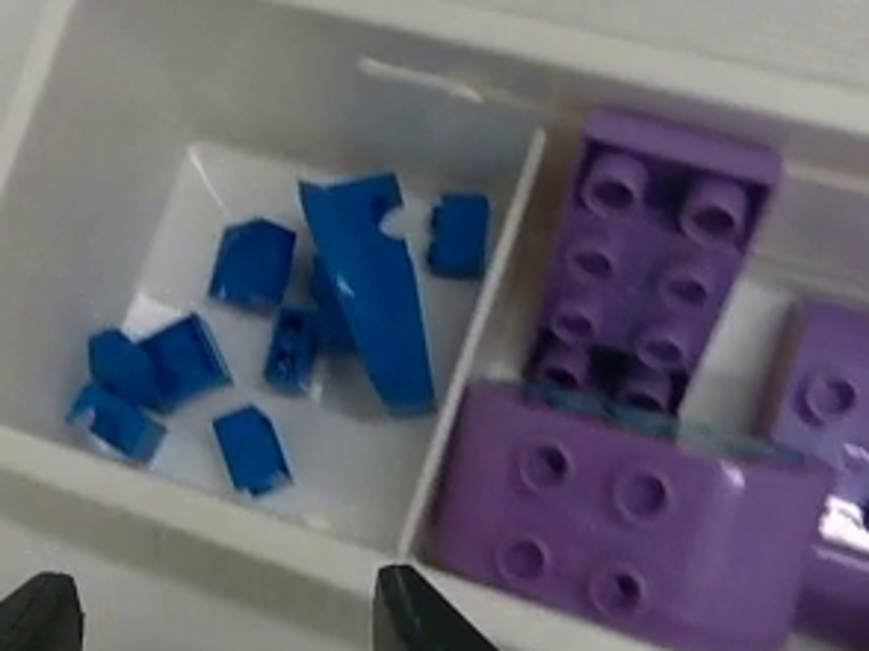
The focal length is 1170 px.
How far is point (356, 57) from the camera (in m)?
0.211
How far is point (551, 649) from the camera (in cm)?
17.3
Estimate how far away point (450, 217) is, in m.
0.240
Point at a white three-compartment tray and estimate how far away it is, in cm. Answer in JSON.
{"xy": [196, 81], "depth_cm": 24.0}
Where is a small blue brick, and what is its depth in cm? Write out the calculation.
Pixel: (243, 433)
Endpoints: (236, 413), (268, 492)
Apparent size = sqrt((268 - 236)**2 + (492 - 413)**2) = 85 px
Actual size ~ 1.7 cm
Distance = focal length * actual size / apparent size = 1170 * 1.7 / 85 = 23.4 cm
